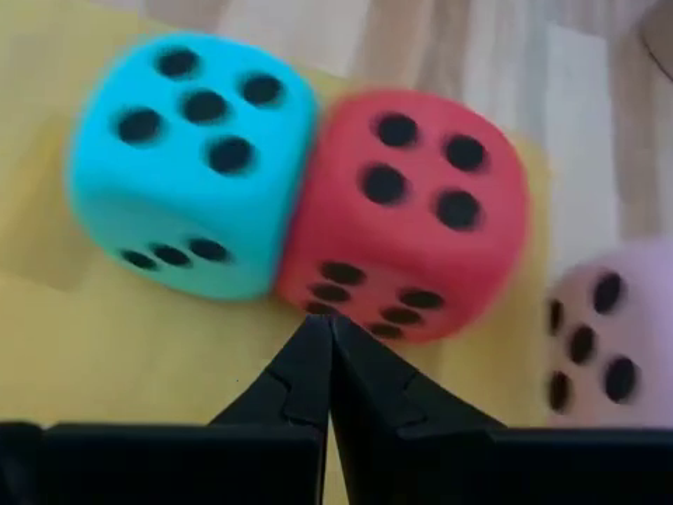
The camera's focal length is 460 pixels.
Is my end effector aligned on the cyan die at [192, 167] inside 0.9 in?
no
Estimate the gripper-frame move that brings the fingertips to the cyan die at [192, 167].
left: 1.6 in, up: 1.2 in, forward: 2.1 in
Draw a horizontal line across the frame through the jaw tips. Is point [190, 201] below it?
no
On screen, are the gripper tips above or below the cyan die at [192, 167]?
below
